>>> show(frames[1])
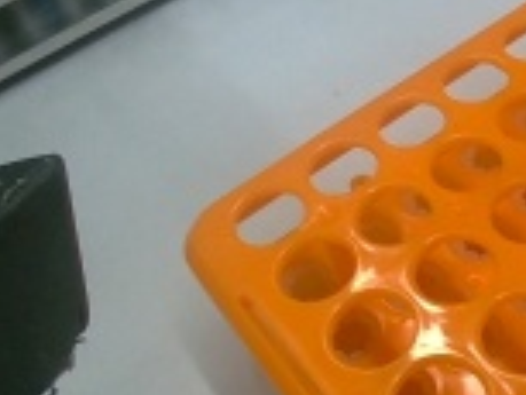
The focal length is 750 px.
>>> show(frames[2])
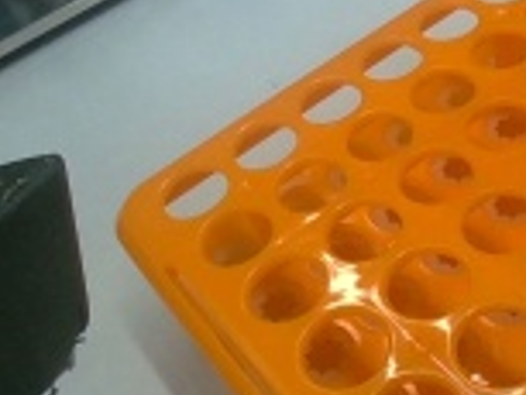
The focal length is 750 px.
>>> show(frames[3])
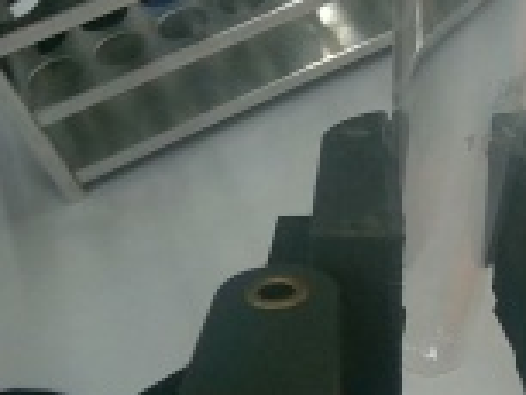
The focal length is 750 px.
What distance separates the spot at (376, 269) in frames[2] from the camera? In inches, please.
6.4 inches
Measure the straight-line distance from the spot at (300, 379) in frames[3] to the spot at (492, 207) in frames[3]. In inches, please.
1.4 inches
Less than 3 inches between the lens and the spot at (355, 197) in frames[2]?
no
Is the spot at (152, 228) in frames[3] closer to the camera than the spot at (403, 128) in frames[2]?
no
